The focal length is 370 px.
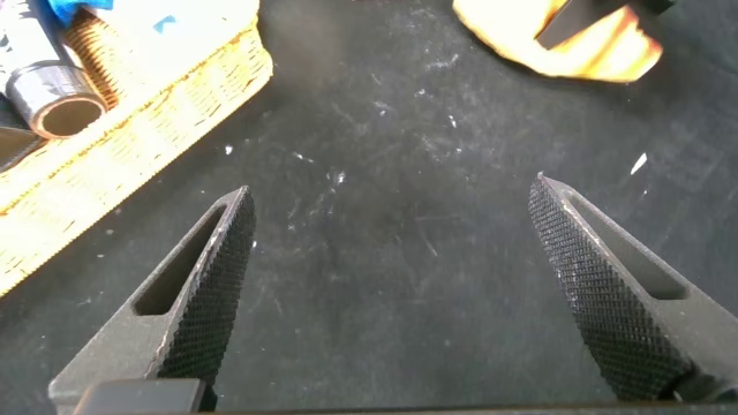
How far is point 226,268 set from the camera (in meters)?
0.089

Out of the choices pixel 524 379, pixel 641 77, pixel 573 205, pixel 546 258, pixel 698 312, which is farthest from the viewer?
pixel 641 77

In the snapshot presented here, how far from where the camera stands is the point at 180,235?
10.45 inches

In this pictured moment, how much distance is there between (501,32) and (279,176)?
8.27 inches

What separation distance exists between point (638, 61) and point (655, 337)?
0.984 ft

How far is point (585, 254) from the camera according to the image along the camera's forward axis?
9.2 cm

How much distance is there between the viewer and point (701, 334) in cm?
6.8

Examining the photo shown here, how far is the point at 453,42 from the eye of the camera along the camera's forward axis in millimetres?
326

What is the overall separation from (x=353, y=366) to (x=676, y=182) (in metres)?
0.279

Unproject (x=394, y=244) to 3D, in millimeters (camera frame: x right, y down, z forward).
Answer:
(24, 28, 265)

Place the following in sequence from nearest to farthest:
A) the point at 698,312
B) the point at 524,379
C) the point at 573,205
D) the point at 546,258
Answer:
1. the point at 698,312
2. the point at 573,205
3. the point at 524,379
4. the point at 546,258

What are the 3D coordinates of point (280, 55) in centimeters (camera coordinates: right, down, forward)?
(-7.0, -12.9, 32.0)

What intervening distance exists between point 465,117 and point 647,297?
0.801ft

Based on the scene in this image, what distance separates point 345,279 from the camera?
25.6 cm

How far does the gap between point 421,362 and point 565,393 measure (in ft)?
0.302

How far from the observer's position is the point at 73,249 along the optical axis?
26.2 centimetres

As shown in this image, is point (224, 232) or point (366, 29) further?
point (366, 29)

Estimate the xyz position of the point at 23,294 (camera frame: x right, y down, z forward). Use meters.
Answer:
(-0.230, 0.060, 0.251)

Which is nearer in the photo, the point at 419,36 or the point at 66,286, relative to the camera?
the point at 66,286

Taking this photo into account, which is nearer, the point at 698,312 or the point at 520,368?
the point at 698,312

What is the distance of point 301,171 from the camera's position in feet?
0.928

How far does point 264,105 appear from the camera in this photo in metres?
0.303

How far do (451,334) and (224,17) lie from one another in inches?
11.77
